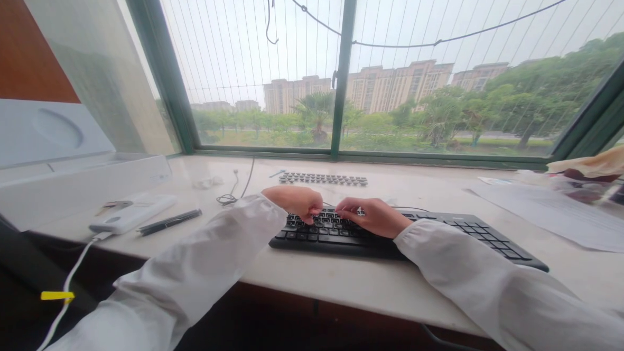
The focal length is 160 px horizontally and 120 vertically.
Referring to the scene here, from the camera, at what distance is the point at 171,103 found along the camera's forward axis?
0.85 m

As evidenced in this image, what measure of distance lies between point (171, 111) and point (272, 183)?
0.90 meters

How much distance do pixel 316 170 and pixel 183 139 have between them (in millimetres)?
908

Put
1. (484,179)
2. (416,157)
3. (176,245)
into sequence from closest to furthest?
(176,245), (484,179), (416,157)

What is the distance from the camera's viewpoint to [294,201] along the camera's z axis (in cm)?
26.2

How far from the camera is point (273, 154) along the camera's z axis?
98.7 centimetres

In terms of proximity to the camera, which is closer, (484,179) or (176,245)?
(176,245)

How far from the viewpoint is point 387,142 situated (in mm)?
5337

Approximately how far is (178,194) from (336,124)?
70.8 cm

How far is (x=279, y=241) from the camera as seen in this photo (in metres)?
0.29

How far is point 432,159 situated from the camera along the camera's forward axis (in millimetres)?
826

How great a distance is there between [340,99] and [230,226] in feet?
2.50

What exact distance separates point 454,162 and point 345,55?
0.80 meters

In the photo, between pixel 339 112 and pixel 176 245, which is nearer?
pixel 176 245

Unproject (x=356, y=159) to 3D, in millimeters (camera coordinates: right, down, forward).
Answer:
(234, -115, 884)

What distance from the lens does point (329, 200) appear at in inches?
19.03

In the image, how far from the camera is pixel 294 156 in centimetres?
99.3

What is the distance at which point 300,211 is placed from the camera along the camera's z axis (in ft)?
0.95

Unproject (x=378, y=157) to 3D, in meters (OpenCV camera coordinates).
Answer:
(0.336, -0.124, 0.850)

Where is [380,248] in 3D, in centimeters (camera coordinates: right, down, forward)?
(11.2, 15.9, 28.4)

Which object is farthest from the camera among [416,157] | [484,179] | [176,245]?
[416,157]

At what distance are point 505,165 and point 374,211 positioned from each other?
3.043 feet
